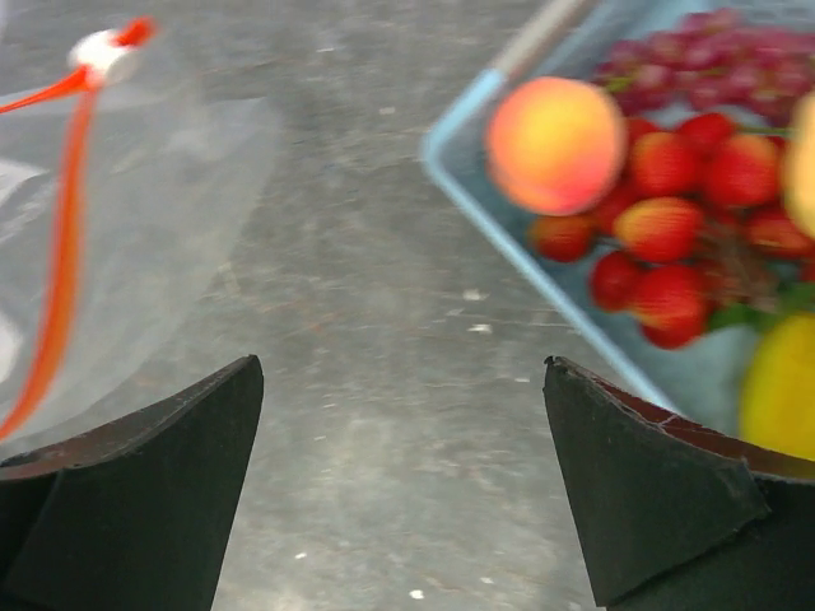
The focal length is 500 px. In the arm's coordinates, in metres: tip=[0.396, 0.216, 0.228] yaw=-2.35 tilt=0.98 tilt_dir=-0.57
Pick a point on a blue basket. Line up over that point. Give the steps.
Blue basket: pixel (694, 381)
Where the gripper would land: (492, 347)
Gap right in the image ≈ 0.129 m
Gap up in the image ≈ -0.019 m
Image right, in the arm's axes = (cos(yaw), sin(yaw)) = (cos(-2.35), sin(-2.35)) = (-0.703, -0.711)
Image up, in the arm's axes = (-sin(yaw), cos(yaw)) = (0.711, -0.703)
Move = gap right · image right + gap up · image up = 0.129 · (-0.703, -0.711) + (-0.019) · (0.711, -0.703) = (-0.104, -0.078) m
New position = tip + move = (0.396, 0.216) + (-0.104, -0.078) = (0.292, 0.138) m
Length of the move = √((-0.104)² + (-0.078)²) = 0.130 m
Already lined up (within 0.02 m)? 0.130 ≥ 0.02, so no
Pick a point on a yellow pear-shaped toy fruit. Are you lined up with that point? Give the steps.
Yellow pear-shaped toy fruit: pixel (777, 416)
Where the gripper would land: (492, 347)
Gap right in the image ≈ 0.155 m
Gap up in the image ≈ -0.033 m
Image right, in the arm's axes = (cos(yaw), sin(yaw)) = (cos(-2.35), sin(-2.35)) = (-0.703, -0.711)
Image up, in the arm's axes = (-sin(yaw), cos(yaw)) = (0.711, -0.703)
Move = gap right · image right + gap up · image up = 0.155 · (-0.703, -0.711) + (-0.033) · (0.711, -0.703) = (-0.132, -0.087) m
New position = tip + move = (0.396, 0.216) + (-0.132, -0.087) = (0.264, 0.129) m
Length of the move = √((-0.132)² + (-0.087)²) = 0.158 m
Lined up (within 0.02 m)? 0.158 ≥ 0.02, so no
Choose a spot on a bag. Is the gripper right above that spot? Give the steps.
Bag: pixel (131, 178)
Where the gripper would land: (492, 347)
Gap right in the image ≈ -0.334 m
Gap up in the image ≈ 0.155 m
Image right, in the arm's axes = (cos(yaw), sin(yaw)) = (cos(-2.35), sin(-2.35)) = (-0.703, -0.711)
Image up, in the arm's axes = (-sin(yaw), cos(yaw)) = (0.711, -0.703)
Move = gap right · image right + gap up · image up = -0.334 · (-0.703, -0.711) + 0.155 · (0.711, -0.703) = (0.345, 0.129) m
New position = tip + move = (0.396, 0.216) + (0.345, 0.129) = (0.741, 0.345) m
Length of the move = √(0.345² + 0.129²) = 0.368 m
Lined up (within 0.02 m)? 0.368 ≥ 0.02, so no
